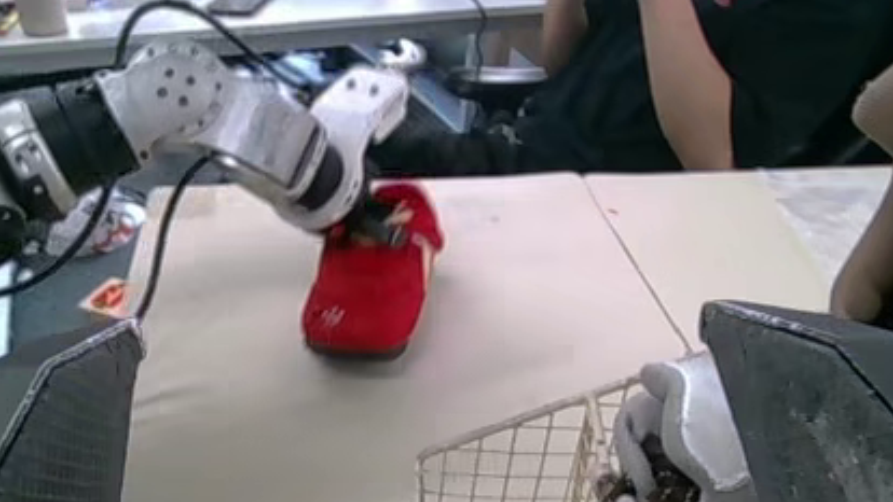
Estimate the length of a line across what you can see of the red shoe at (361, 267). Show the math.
True size ≈ 7.3 cm
Endpoints: (323, 255), (428, 288)
Size in the image = √((428 − 323)² + (288 − 255)²) = 110 px
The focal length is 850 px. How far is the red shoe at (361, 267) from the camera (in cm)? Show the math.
Depth = focal length × true size ÷ size in the image = 850 × 7.3 ÷ 110 = 56.4 cm
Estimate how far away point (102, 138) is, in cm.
45.4
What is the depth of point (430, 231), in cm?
60.0
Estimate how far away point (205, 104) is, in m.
0.47
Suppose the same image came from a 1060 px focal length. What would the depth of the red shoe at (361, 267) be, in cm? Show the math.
Depth = focal length × true size ÷ size in the image = 1060 × 7.3 ÷ 110 = 70.3 cm
